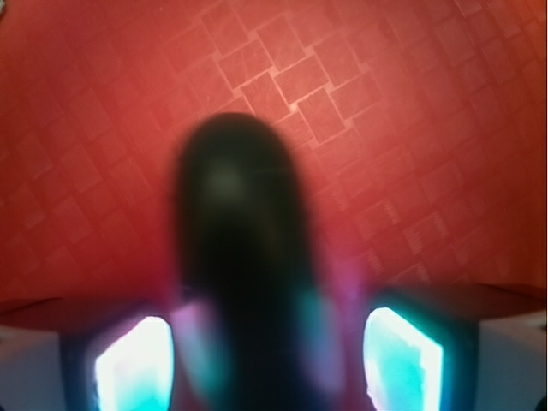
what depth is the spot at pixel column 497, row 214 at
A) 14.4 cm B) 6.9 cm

B) 6.9 cm

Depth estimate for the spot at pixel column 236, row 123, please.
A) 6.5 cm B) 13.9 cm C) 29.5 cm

A) 6.5 cm

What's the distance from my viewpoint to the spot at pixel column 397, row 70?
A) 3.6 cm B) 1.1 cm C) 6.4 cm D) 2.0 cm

C) 6.4 cm

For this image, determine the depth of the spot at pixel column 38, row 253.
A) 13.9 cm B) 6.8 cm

B) 6.8 cm

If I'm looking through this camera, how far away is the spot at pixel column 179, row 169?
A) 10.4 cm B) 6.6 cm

B) 6.6 cm

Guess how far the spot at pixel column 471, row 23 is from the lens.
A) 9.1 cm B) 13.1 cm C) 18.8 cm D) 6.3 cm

D) 6.3 cm

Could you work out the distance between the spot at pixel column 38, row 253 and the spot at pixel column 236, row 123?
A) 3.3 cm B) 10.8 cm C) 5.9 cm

C) 5.9 cm

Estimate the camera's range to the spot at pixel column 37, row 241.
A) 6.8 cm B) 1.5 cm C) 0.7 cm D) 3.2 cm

A) 6.8 cm

